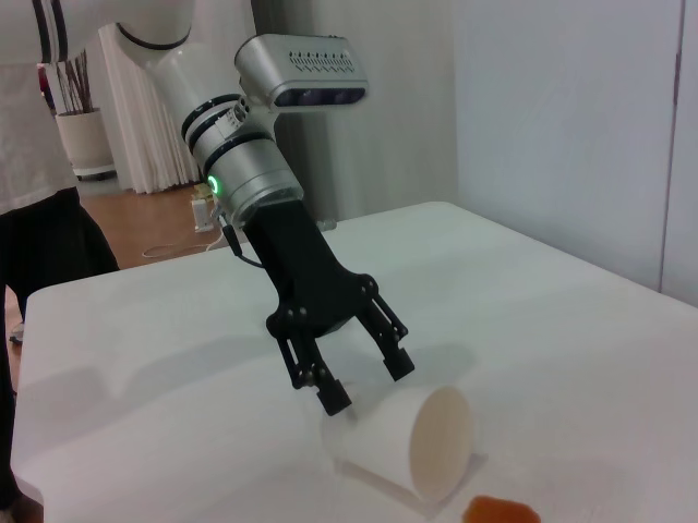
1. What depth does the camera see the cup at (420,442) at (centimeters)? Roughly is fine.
43 cm or so.
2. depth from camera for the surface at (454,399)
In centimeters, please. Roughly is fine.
Around 45 cm.
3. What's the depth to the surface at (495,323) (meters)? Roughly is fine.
Looks like 0.67 m.
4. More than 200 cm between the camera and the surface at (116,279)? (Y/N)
N
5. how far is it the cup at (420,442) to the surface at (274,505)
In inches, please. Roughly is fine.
Best guess: 4 in.
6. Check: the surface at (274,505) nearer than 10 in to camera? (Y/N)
N
